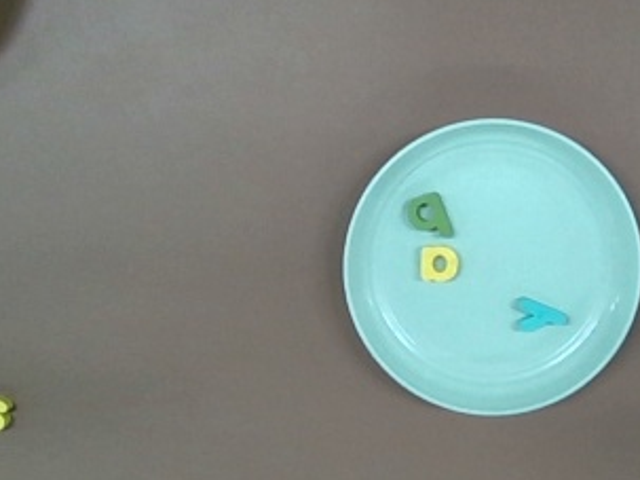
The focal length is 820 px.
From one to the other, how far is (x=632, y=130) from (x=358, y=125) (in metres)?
0.187

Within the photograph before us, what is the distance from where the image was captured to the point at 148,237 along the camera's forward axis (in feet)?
1.961

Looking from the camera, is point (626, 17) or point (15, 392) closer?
point (626, 17)

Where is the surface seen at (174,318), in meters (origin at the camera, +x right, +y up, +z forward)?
(-0.100, -0.055, 0.602)

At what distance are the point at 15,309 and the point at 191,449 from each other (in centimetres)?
15.9

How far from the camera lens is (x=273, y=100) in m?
0.569

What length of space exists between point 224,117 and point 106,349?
0.612 ft

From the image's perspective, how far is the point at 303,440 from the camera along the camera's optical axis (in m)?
0.596

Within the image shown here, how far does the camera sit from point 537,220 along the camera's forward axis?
1.768 feet

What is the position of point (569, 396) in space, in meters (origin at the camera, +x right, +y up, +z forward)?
(0.174, -0.110, 0.555)

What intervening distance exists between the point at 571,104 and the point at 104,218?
13.09 inches

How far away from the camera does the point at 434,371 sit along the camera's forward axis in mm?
561

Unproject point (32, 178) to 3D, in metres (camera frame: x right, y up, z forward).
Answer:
(-0.196, 0.043, 0.608)

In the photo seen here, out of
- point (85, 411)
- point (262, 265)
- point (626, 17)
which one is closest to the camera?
point (626, 17)

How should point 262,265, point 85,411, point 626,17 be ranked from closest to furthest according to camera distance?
point 626,17 → point 262,265 → point 85,411

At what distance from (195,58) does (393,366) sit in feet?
0.818

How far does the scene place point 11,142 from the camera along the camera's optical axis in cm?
60.8

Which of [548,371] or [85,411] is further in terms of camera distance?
[85,411]

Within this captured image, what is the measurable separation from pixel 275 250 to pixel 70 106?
0.172 meters

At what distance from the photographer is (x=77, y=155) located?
60.0 centimetres

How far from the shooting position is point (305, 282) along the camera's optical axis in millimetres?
581

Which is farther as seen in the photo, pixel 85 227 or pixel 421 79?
pixel 85 227

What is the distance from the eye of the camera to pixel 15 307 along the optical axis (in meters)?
0.623
